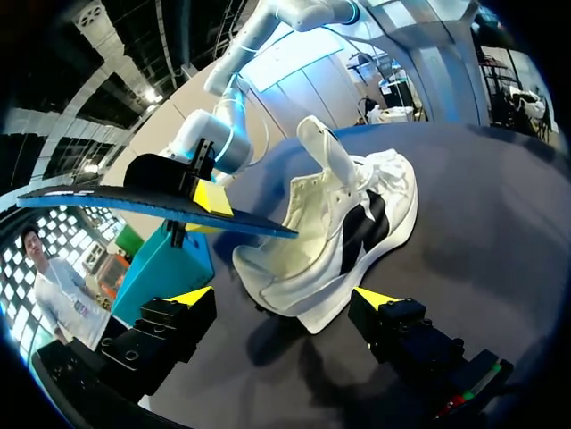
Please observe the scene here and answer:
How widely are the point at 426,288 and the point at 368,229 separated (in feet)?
0.309

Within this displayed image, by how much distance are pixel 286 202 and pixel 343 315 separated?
317 mm

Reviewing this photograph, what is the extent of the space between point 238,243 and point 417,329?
0.430 m

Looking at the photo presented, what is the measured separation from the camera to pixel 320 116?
2.297 meters

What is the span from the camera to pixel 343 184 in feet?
0.561

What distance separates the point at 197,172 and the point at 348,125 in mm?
2903

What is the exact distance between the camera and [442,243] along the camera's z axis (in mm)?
164

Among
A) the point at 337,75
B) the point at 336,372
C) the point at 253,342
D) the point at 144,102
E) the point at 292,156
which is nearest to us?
the point at 336,372

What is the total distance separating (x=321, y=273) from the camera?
6.46 inches

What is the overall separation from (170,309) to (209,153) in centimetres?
19.8

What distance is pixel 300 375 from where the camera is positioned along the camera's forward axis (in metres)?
0.154

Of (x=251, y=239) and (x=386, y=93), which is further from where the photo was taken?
(x=386, y=93)

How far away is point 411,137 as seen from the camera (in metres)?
0.341

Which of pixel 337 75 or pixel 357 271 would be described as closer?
pixel 357 271

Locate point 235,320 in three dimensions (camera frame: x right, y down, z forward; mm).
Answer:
(-80, 166, 271)

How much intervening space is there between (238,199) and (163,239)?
35.0 cm

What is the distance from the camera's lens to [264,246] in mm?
204

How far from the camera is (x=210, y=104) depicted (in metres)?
1.797

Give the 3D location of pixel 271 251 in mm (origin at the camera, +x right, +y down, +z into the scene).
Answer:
(-13, 35, 203)

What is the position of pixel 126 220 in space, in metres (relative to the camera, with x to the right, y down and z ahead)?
(-2.210, 0.017, 1.968)

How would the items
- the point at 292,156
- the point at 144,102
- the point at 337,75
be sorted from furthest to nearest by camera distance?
the point at 144,102 → the point at 337,75 → the point at 292,156

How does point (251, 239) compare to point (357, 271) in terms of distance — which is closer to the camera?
point (357, 271)

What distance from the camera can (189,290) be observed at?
385mm
